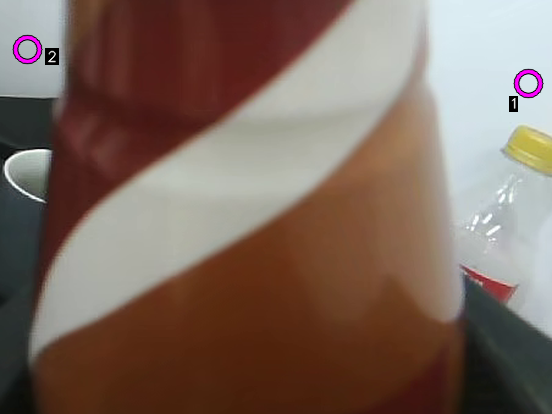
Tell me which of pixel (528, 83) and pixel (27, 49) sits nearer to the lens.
pixel (528, 83)
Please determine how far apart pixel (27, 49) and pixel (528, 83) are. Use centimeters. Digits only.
46.2
